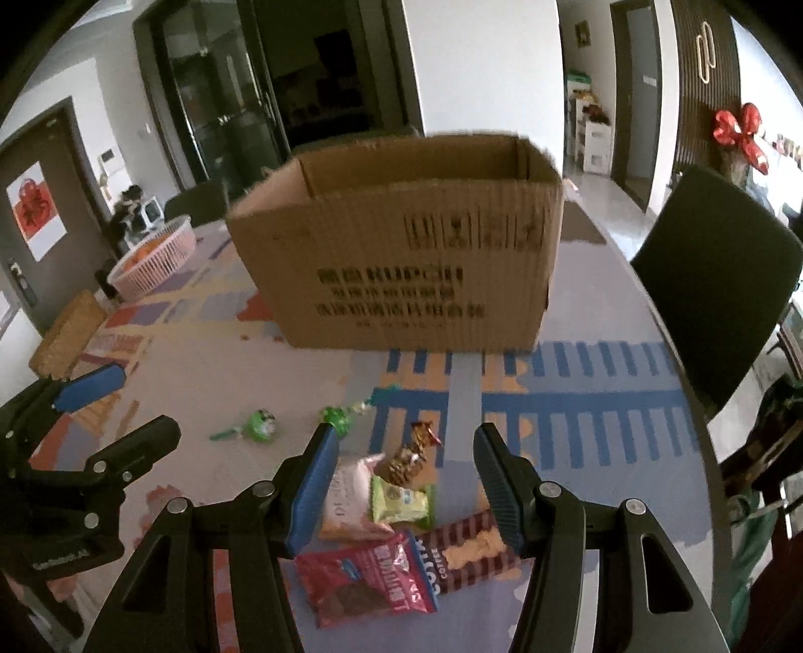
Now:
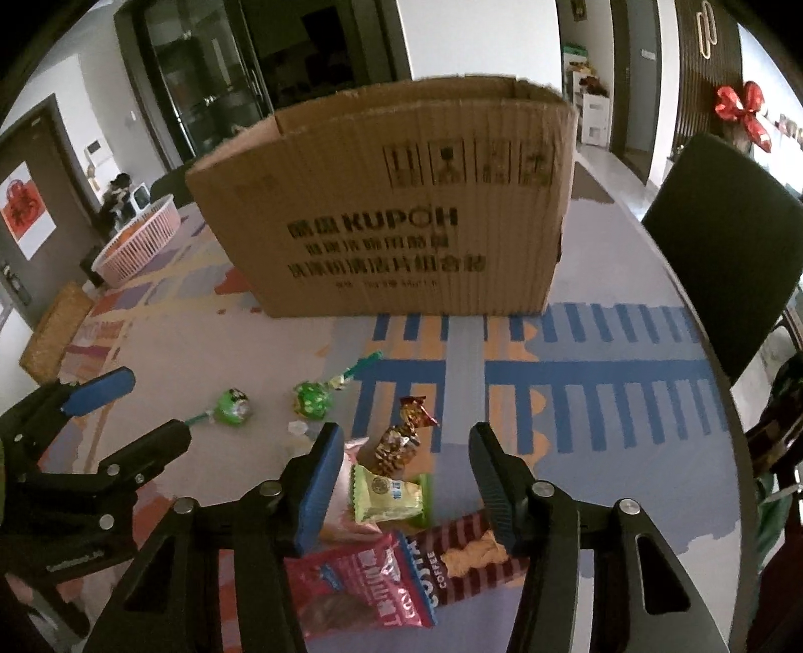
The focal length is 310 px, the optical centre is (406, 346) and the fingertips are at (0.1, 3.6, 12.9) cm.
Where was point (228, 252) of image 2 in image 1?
[259, 288]
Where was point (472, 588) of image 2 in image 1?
[468, 579]
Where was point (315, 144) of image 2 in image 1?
[347, 210]
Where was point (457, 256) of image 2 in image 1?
[461, 305]
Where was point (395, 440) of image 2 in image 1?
[407, 456]
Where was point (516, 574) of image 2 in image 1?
[505, 567]
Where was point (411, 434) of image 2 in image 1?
[419, 451]
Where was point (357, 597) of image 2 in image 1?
[372, 585]
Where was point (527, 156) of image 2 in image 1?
[521, 227]
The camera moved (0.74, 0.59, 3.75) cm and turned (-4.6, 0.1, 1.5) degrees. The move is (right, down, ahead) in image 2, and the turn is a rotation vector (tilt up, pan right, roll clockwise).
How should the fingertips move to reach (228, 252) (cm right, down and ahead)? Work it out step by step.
Same point in image 1: (259, 288)
Lens distortion: too large to triangulate
Estimated depth ≈ 19.4 cm
Right of the camera ≈ -13.1 cm
Down from the camera ≈ -6.9 cm
Offset = (right, down, depth) - fingertips = (-13.1, -6.9, 19.4) - (0.1, 3.6, 12.9) = (-13.2, -10.5, 6.5) cm
Would the fingertips close on that exact spot? no
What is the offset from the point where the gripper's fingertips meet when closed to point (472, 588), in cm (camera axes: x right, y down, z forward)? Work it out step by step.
Same point in image 1: (468, 579)
Lens distortion: significant, but it mostly cancels in the depth
Corrected for the turn = (468, 579) rotated by (4.6, -0.1, -1.5) degrees = (470, 541)
Disparity in y = 541 - 588 = -47 px
Pixels from centre = 541 - 346 = 195 px
Depth = (focal length × move down - pixels from centre × move ahead) / disparity = (310 × 0.59 - 195 × 3.75) / (-47) = (182.9 - 731.25) / (-47) = -548.35 / (-47) = 11.7 cm
Right of the camera ≈ 3.3 cm
Down from the camera ≈ 12.1 cm
Offset = (right, down, depth) - fingertips = (3.3, 12.1, 11.7) - (0.1, 3.6, 12.9) = (3.2, 8.5, -1.2) cm
Would the fingertips close on that exact spot? no
